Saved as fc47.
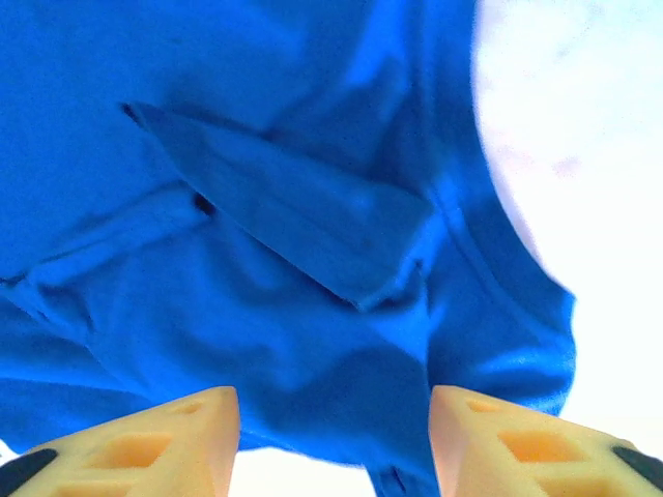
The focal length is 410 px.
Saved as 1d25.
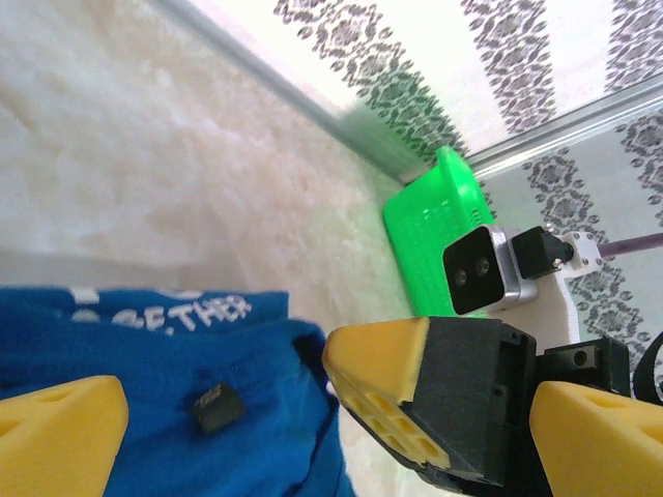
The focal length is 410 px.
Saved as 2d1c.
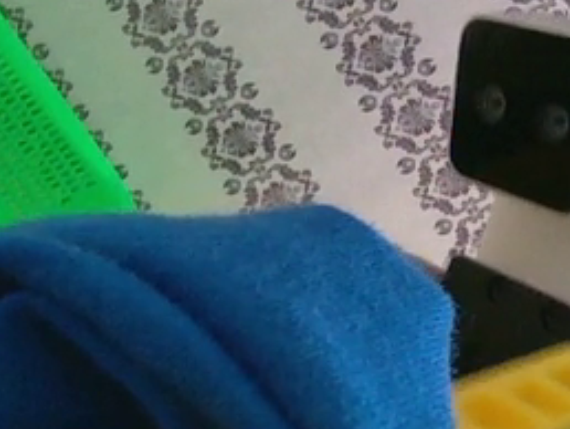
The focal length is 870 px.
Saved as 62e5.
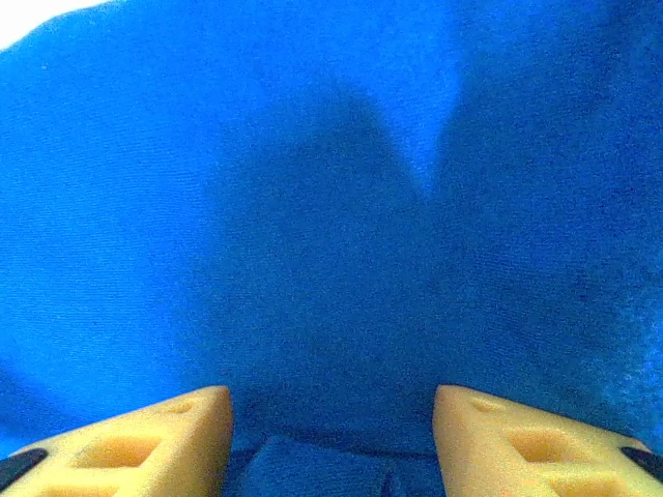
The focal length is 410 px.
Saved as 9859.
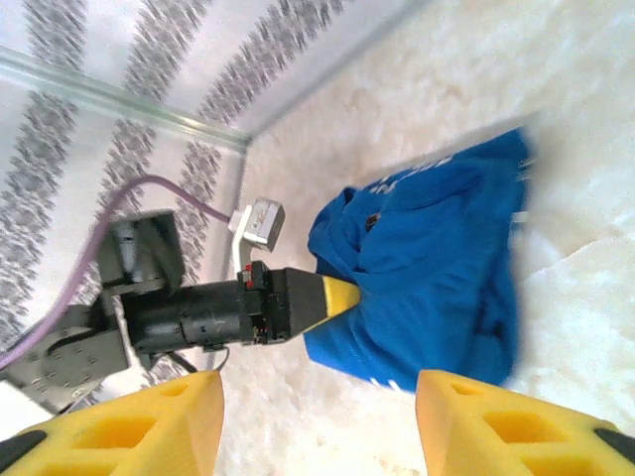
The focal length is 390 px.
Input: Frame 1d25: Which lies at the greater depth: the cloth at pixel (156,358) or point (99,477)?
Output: the cloth at pixel (156,358)
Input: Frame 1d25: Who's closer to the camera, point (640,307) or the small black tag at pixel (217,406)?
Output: the small black tag at pixel (217,406)
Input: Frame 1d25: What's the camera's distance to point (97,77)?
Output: 203 mm
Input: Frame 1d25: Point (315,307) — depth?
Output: 306 mm
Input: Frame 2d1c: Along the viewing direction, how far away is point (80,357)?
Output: 87 mm
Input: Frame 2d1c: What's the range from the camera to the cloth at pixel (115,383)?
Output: 89 mm
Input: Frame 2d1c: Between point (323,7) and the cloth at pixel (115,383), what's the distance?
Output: 631 mm
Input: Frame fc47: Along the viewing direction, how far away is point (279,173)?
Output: 172 mm
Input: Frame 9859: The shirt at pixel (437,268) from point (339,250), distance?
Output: 95 mm
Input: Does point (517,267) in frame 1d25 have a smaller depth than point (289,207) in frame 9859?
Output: yep
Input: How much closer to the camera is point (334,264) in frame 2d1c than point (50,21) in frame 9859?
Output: 467 mm
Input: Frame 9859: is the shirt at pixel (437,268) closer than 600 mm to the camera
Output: yep
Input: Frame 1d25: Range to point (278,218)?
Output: 303 mm
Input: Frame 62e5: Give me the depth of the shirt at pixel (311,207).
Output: 96 mm
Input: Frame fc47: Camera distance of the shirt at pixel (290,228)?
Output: 172 mm
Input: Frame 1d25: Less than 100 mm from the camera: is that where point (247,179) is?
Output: nope
